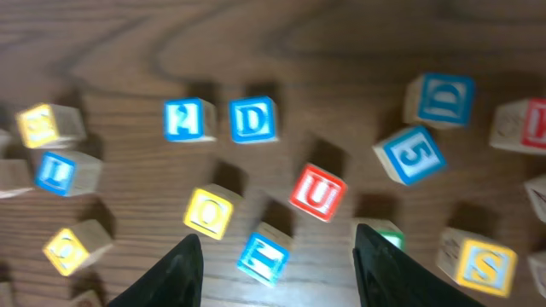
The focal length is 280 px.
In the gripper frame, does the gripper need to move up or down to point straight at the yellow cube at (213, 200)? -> down
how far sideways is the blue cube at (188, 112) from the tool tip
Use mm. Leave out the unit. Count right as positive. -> -61
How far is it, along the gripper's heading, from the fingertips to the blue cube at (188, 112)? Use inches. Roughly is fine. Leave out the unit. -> 5
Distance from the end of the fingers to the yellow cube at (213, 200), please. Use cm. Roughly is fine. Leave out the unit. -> 11
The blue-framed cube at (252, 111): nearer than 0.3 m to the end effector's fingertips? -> yes
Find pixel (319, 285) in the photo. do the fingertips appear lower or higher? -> higher
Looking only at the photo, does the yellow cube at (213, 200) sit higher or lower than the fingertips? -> higher
